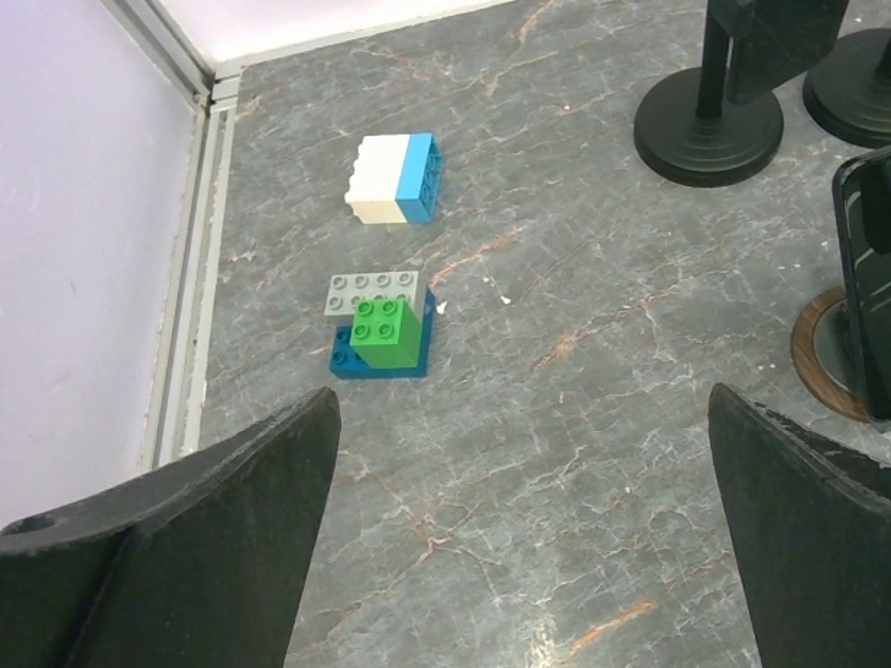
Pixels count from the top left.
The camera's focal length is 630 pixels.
Looking at this frame, should the TCP go left to align with the green brick? Return a boolean. true
How far ahead of the fingertips is the phone stand seen at [884, 90], measured along the gripper's pointing direction? Answer in a sentence. That'd be 34.2 cm.
Please say if the phone stand seen at [884, 90] is on the left or right of the tool. Answer in a sentence. I'd say right.
how far forward must the claw go to be level with the green brick
Tell me briefly. Something like 16.5 cm.
Please report the distance between the lens and the white-and-blue block. Tell me briefly. 47.8 cm, roughly.
Determine whether the white-and-blue block is positioned to the right of the gripper in the frame. Return a boolean. false
